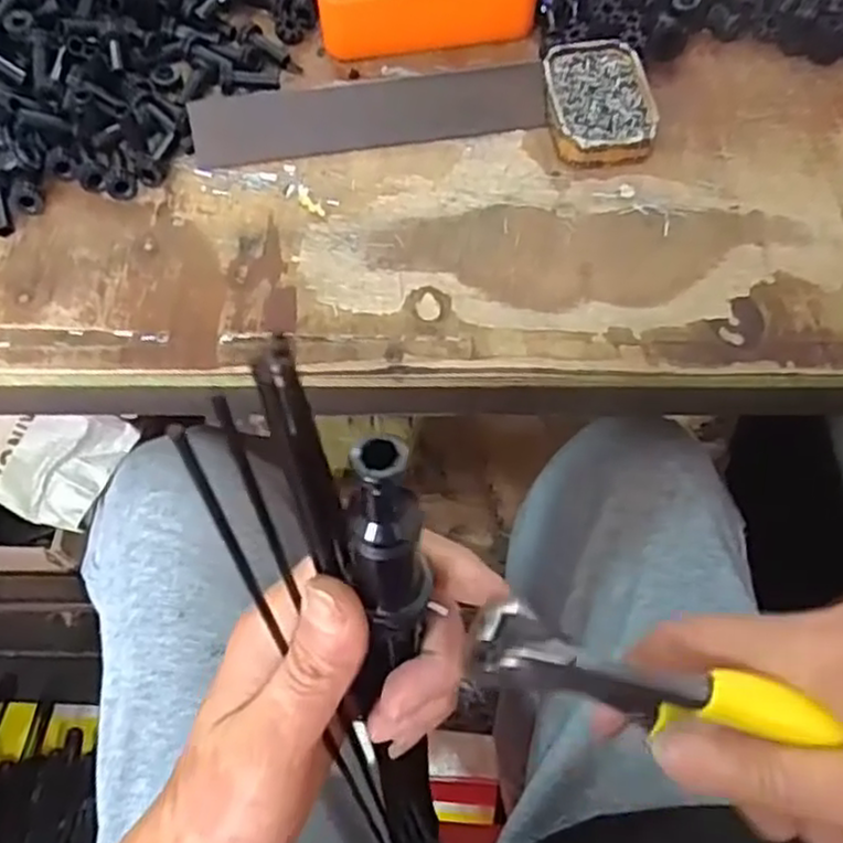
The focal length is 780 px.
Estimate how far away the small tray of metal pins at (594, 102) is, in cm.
48.5
